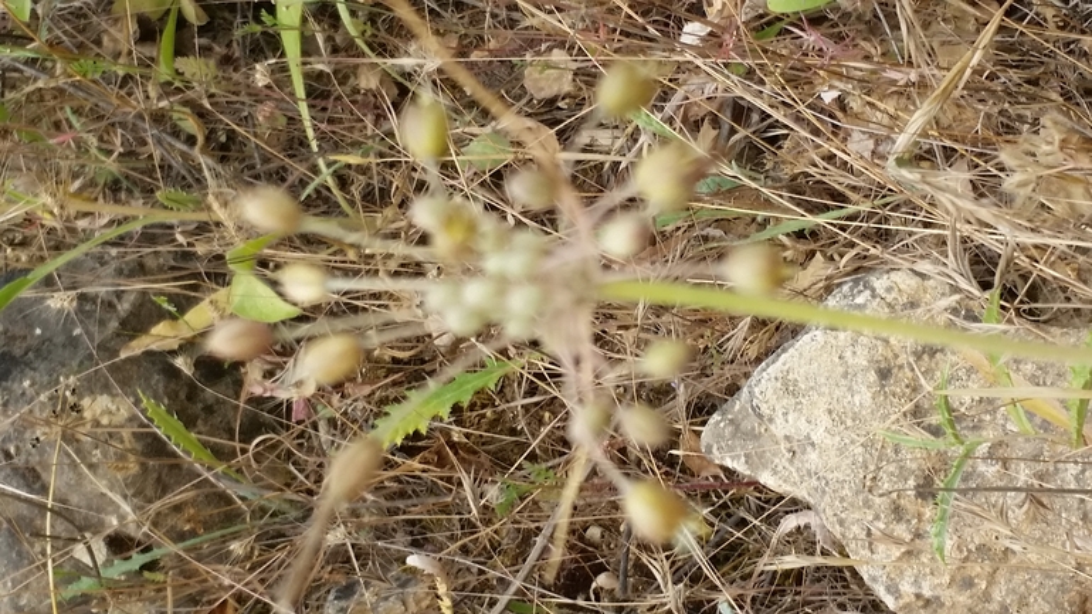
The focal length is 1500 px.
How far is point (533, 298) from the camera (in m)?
0.172
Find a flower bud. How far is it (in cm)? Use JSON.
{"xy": [668, 176], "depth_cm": 18.2}
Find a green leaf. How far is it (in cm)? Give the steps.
Location: (142, 562)
Edge pixels: (61, 593), (250, 525)
Apparent size = sqrt((250 - 61)^2 + (593 - 525)^2) = 201 px
Real size ≈ 4.1 cm
Depth = focal length * real size / apparent size = 1500 * 4.1 / 201 = 30.6 cm
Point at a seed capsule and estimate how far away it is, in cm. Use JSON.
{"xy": [654, 511], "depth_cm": 17.7}
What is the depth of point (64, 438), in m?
0.318
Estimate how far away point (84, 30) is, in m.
0.333
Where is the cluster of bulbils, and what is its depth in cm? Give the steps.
Location: (512, 271)
Edge pixels: (244, 220), (776, 284)
Apparent size = sqrt((776 - 244)^2 + (284 - 220)^2) = 536 px
Real size ≈ 6.5 cm
Depth = focal length * real size / apparent size = 1500 * 6.5 / 536 = 18.2 cm
